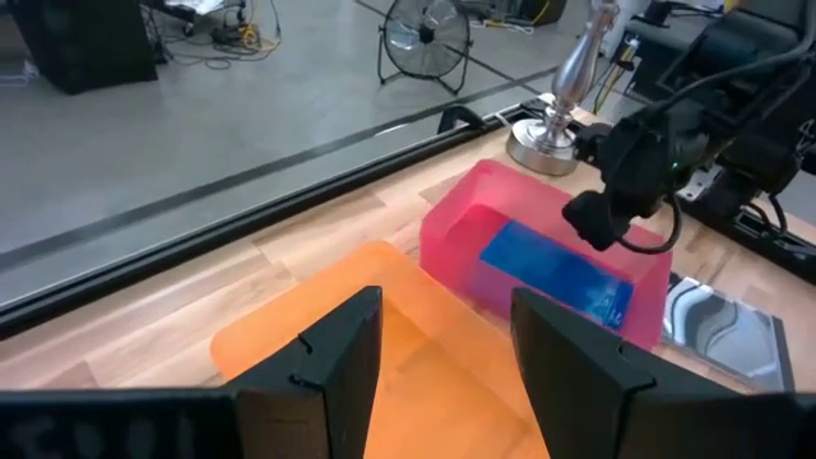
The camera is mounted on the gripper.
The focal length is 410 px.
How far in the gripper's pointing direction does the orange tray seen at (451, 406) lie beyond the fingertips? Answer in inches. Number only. 8.1
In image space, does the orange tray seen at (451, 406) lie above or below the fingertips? below
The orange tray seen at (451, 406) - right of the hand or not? yep
